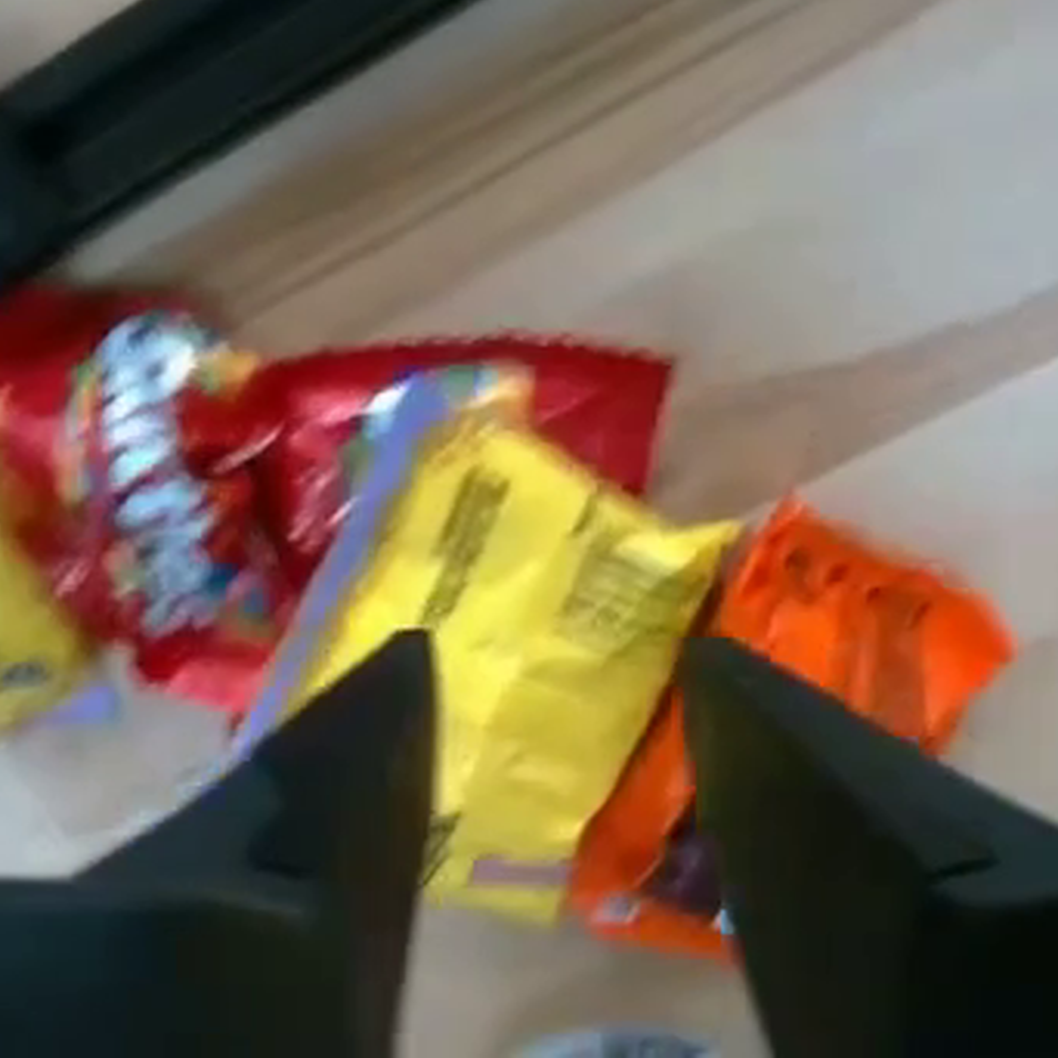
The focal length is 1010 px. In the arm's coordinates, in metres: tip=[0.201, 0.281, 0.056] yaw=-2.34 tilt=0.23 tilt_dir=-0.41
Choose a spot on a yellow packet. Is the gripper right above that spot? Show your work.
Yellow packet: pixel (536, 614)
Spot straight below the gripper: (571, 614)
Offset right in the picture ~ -0.004 m
Offset up in the picture ~ 0.000 m
Picture right, in the arm's axes = (cos(yaw), sin(yaw)) = (cos(-2.34), sin(-2.34)) = (-0.696, -0.718)
Picture up, in the arm's axes = (-sin(yaw), cos(yaw)) = (0.718, -0.696)
Move = offset right * picture right + offset up * picture up = -0.004 * (-0.696, -0.718) + 0.000 * (0.718, -0.696) = (0.003, 0.003) m
New position = tip + move = (0.201, 0.281) + (0.003, 0.003) = (0.204, 0.284) m
Distance to move = sqrt(0.003**2 + 0.003**2) = 0.004 m
Lined up (within 0.02 m)? 0.004 < 0.02, so yes
